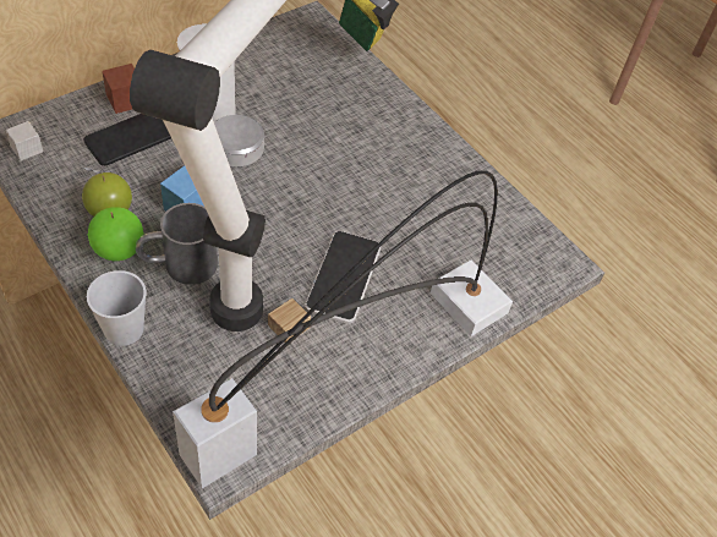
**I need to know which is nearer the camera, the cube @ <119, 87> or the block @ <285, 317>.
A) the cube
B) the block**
B

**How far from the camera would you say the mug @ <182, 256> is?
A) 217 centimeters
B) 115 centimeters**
B

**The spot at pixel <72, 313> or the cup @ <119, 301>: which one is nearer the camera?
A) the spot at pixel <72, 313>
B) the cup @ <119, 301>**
B

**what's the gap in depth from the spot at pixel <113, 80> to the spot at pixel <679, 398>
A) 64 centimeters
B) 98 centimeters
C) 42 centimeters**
A

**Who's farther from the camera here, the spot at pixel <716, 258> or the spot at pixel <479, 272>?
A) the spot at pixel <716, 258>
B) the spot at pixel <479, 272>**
A

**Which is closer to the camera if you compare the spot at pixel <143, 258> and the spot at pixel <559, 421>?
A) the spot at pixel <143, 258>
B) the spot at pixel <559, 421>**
A

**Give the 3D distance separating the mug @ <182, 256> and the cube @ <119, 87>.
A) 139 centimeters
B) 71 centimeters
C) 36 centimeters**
C

